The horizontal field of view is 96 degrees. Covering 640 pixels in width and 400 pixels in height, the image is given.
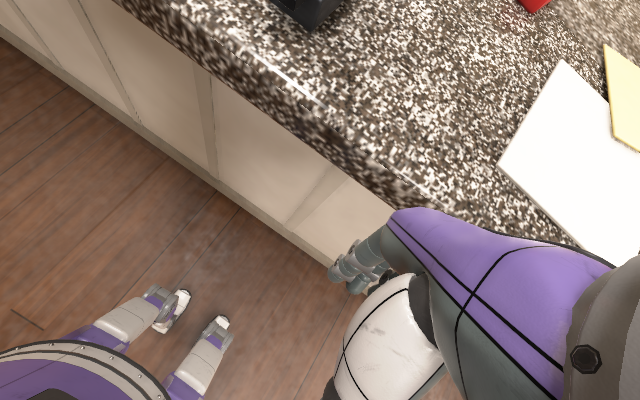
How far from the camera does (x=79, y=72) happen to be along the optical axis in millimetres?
1208

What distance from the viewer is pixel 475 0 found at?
0.526 meters

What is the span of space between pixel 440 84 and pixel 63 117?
1.629 meters

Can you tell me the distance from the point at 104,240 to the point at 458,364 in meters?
1.506

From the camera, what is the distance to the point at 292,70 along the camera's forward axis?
363mm

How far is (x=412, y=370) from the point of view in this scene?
0.079m

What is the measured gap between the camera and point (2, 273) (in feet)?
3.618

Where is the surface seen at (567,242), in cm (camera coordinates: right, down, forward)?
(35.3, 6.1, 41.4)

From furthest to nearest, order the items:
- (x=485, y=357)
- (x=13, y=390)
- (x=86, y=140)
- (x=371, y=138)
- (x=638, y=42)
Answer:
1. (x=86, y=140)
2. (x=638, y=42)
3. (x=371, y=138)
4. (x=13, y=390)
5. (x=485, y=357)

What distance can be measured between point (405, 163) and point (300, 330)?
3.914 feet

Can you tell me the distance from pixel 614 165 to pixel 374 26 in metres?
0.463

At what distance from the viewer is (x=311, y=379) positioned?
130.3cm

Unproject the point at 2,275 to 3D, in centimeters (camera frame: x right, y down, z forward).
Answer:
(-120.5, 28.6, 110.1)

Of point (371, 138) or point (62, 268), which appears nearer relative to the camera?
point (371, 138)

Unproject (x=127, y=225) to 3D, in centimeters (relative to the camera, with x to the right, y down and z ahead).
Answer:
(-84.3, 11.2, 127.0)

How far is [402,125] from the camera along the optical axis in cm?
38.9

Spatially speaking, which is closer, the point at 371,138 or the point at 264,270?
the point at 371,138

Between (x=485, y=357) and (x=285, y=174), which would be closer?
(x=485, y=357)

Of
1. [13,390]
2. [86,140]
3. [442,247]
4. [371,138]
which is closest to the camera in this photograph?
[442,247]

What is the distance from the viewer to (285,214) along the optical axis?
122.6 centimetres

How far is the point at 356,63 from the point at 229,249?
3.790 ft

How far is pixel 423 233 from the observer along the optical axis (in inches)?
3.90

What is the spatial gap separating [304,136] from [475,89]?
0.281 meters
